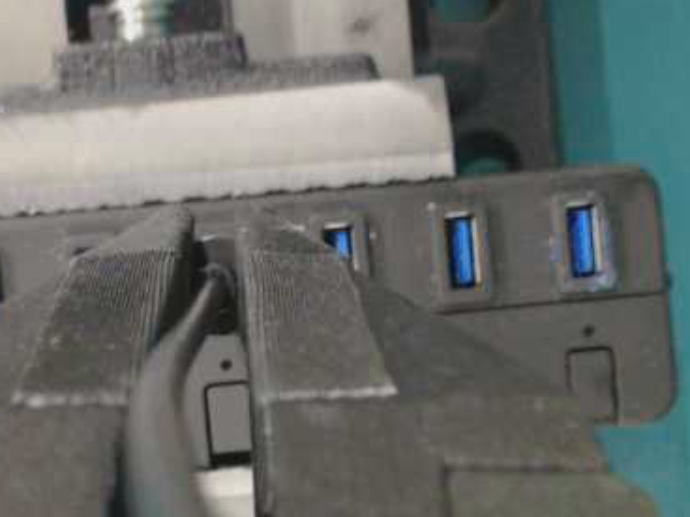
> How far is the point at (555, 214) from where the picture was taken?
Approx. 8.3 in
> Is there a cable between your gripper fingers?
Yes, a dark cable runs up between them.
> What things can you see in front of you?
I can see my gripper's dark fingers, a cable, a USB hub, a pale block behind it, a threaded metal piece, a dark part with holes and a teal surface.
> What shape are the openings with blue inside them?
They are narrow upright rectangles.
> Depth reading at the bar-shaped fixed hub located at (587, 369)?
Approx. 8.4 in
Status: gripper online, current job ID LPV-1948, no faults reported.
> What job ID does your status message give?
LPV-1948
